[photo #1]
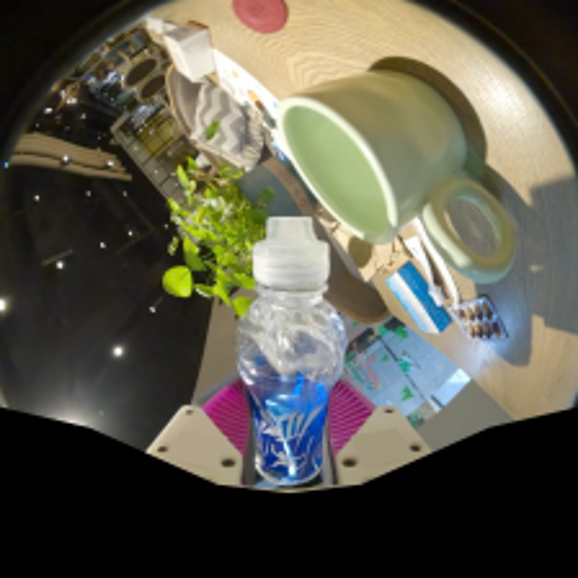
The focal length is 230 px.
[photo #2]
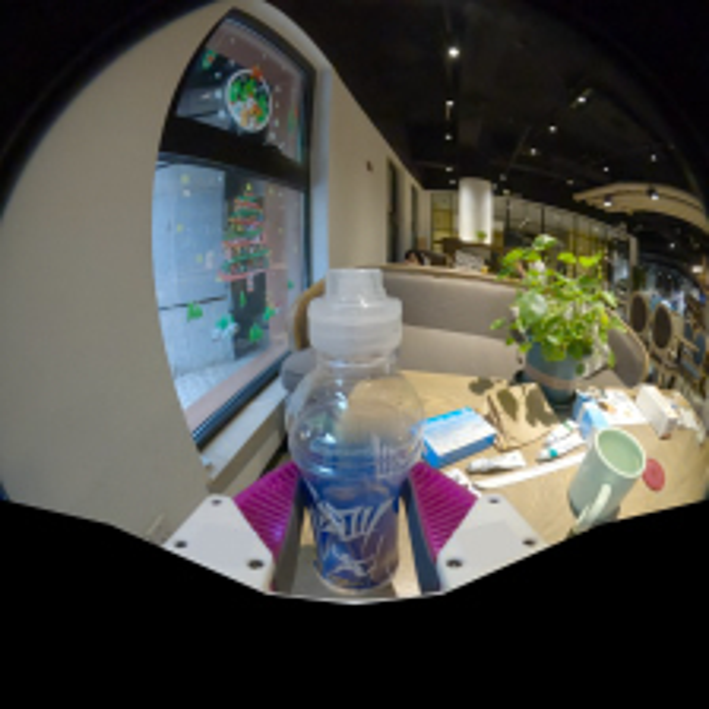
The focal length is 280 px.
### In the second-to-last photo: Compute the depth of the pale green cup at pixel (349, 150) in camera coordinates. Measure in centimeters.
14.7 centimetres

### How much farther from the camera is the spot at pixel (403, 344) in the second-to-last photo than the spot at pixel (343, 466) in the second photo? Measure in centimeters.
105.2 centimetres

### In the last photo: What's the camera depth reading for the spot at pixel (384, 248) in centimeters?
333.8 centimetres

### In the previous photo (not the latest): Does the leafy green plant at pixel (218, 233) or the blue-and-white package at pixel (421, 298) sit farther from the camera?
The leafy green plant

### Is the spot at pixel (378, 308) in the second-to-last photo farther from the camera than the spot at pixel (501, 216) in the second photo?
Nope

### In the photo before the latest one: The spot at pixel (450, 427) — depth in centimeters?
49.2 centimetres

